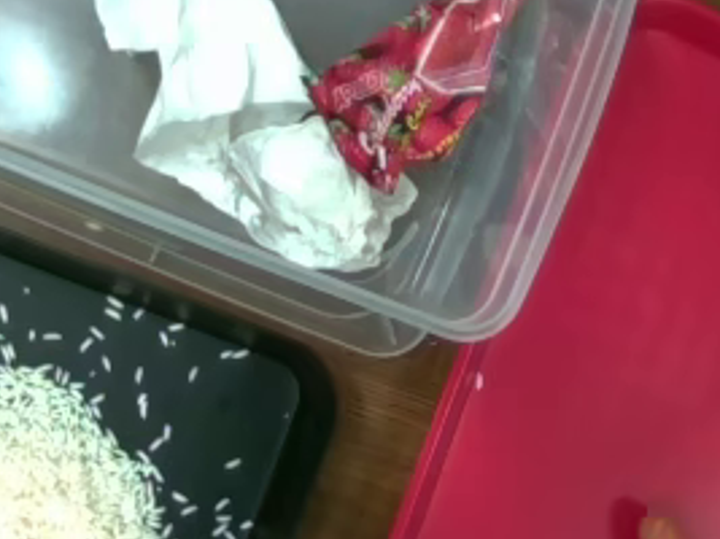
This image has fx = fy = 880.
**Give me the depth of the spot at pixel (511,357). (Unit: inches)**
Around 15.1 in

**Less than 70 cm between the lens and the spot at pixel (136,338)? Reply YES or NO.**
YES

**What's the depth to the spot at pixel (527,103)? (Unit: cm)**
Around 37.3 cm

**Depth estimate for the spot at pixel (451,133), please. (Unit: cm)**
Around 35.1 cm

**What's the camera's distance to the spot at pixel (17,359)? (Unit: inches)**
Around 13.7 in

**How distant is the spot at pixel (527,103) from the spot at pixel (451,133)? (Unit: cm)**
Around 4.5 cm

